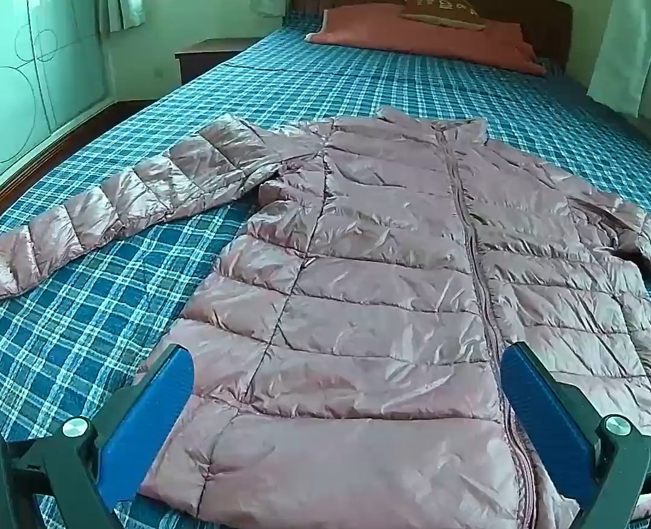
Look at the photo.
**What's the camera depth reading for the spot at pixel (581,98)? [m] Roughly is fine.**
1.12 metres.

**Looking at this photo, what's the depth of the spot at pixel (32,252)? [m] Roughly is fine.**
0.34 metres.

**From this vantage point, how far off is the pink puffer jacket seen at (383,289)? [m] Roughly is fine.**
0.32 metres.

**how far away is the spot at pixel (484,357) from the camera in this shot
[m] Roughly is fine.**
0.27 metres.

